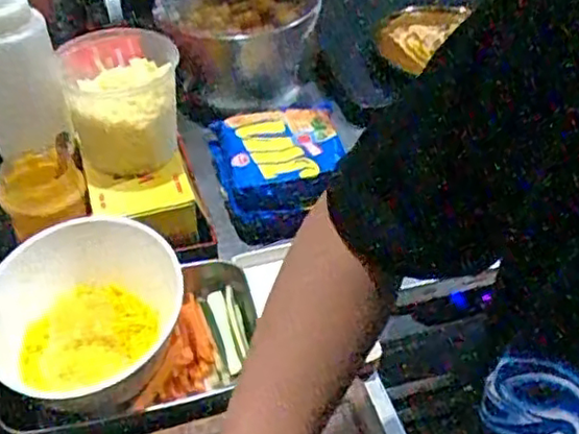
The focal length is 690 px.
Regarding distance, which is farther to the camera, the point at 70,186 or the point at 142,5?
the point at 142,5

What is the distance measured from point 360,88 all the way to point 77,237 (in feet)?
1.689

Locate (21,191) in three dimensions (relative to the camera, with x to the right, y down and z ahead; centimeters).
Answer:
(-23.7, -2.2, 61.0)

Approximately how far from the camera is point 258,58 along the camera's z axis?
34.00 inches

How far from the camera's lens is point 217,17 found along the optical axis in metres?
0.890

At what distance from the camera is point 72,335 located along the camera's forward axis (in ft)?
2.020

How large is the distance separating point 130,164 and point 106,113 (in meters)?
0.079

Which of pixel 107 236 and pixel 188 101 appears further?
pixel 188 101

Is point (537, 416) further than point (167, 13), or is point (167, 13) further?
point (167, 13)

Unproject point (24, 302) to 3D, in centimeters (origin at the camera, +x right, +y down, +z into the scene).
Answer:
(-23.5, 7.5, 60.9)

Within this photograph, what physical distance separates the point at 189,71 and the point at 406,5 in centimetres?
35.3

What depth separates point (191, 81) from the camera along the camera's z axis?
33.07 inches

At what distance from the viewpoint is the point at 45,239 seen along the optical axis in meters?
0.609

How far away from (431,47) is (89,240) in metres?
0.598

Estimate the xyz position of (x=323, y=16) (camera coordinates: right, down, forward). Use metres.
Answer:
(0.044, -0.256, 0.891)

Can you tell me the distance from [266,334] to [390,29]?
671mm

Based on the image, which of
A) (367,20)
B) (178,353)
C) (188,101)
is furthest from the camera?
(367,20)

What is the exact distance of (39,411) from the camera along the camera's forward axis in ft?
1.846

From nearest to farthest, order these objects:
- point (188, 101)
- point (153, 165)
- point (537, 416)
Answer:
1. point (537, 416)
2. point (153, 165)
3. point (188, 101)

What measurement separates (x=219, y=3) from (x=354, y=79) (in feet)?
0.697

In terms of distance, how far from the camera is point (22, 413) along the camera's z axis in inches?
21.98

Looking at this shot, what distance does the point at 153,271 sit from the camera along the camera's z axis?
63.8 centimetres

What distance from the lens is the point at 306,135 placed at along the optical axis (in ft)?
2.613
